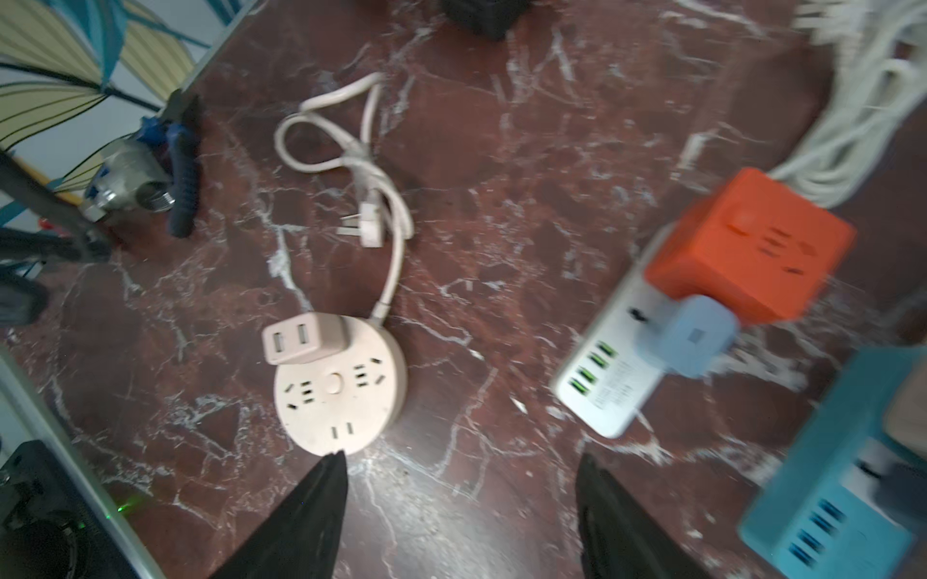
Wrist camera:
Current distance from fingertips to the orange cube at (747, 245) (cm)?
approx 18.4 cm
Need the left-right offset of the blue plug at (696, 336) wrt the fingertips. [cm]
I'd say 13.5 cm right.
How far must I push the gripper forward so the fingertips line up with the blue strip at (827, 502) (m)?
Around 0.062 m to go.
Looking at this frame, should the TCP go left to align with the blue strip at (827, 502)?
No
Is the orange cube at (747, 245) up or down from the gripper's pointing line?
It's up.
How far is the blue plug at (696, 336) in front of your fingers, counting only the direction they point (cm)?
9.1 cm ahead.
